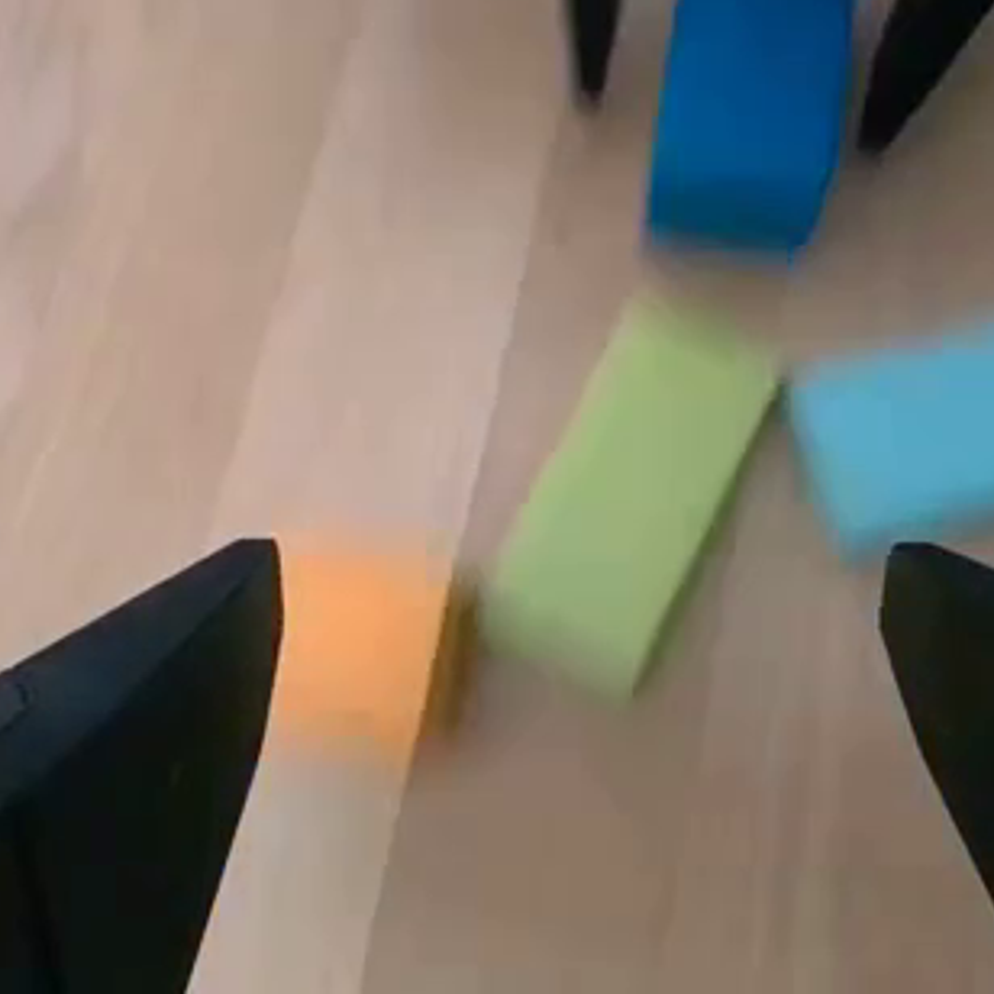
[request] Moving the green bar toward the small light-blue block at (969,427): is that a move to the left or to the right in this view?
[reply] right
[request] Is the green bar over 56 millimeters across? Write 1 for yes and 0 for no.
[reply] 0
